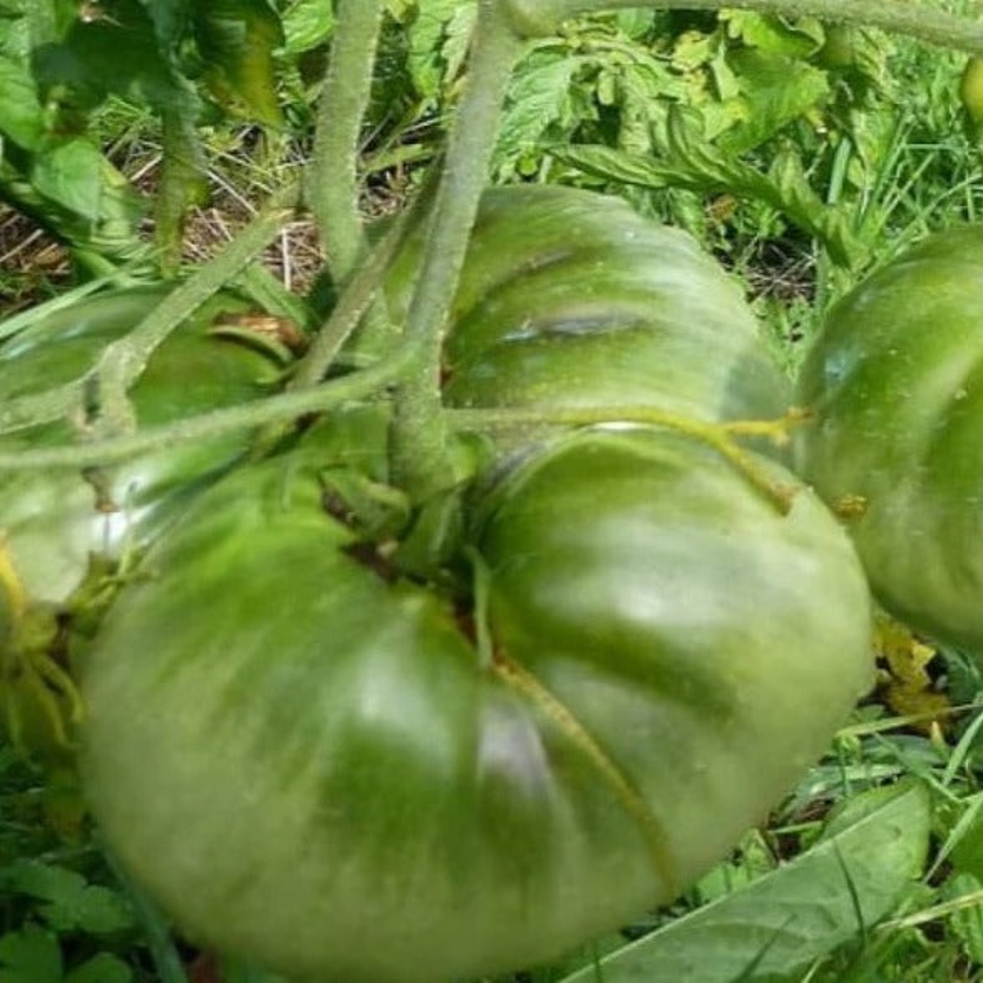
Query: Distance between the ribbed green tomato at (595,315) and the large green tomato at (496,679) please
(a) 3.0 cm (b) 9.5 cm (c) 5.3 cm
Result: b
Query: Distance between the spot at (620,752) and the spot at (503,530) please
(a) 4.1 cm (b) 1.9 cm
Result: a
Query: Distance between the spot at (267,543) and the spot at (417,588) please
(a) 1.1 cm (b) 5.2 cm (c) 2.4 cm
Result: c
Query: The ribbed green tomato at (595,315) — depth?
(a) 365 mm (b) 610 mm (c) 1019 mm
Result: b
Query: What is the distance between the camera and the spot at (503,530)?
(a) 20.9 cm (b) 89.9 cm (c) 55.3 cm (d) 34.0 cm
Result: c
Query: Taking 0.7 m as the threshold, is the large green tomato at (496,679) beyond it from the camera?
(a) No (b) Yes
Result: a
